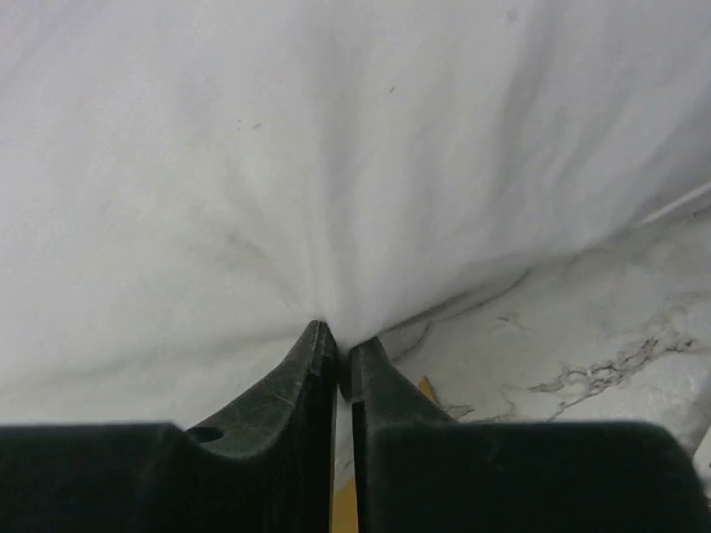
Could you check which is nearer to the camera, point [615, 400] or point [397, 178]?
point [397, 178]

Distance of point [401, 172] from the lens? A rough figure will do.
12cm

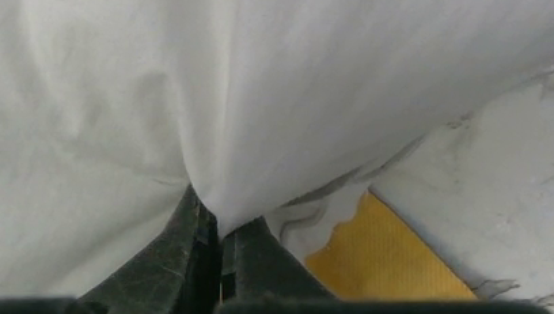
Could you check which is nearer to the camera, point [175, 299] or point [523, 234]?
point [175, 299]

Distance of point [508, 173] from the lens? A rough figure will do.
31cm

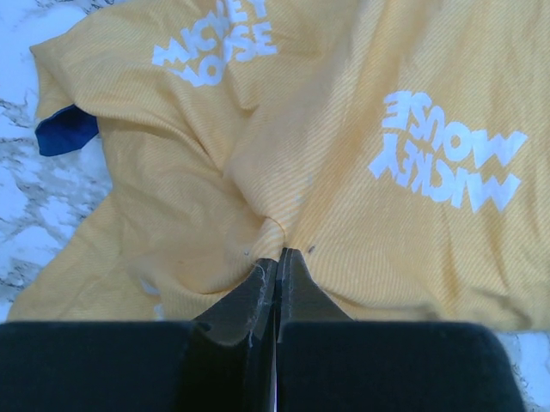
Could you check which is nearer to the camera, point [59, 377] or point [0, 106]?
point [59, 377]

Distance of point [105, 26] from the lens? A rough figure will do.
31cm

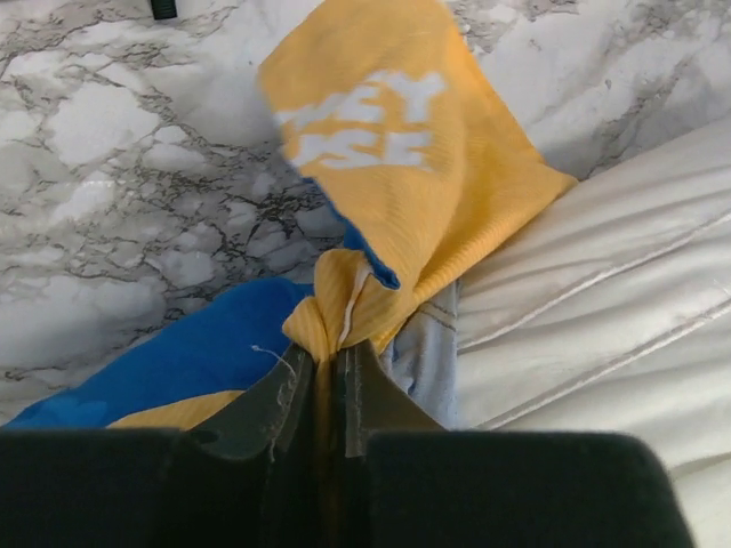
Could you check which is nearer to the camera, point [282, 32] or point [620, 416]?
point [620, 416]

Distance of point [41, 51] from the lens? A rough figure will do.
26cm

